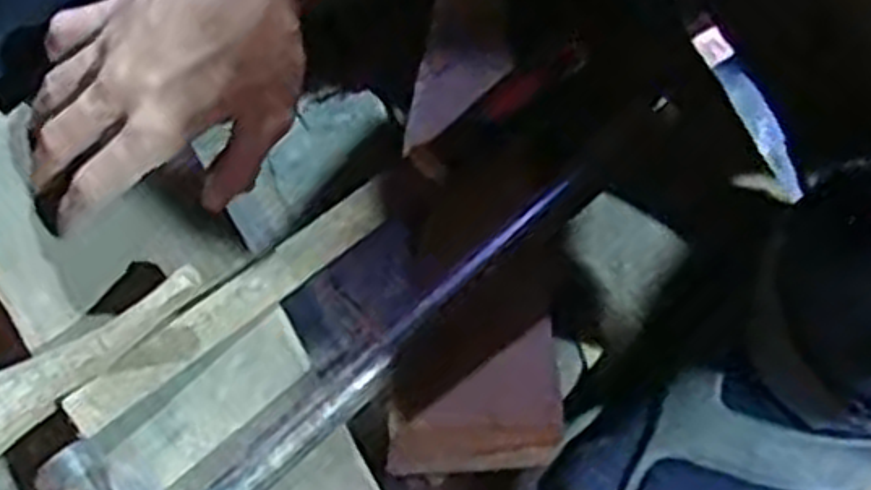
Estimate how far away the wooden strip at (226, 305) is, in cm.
51.0
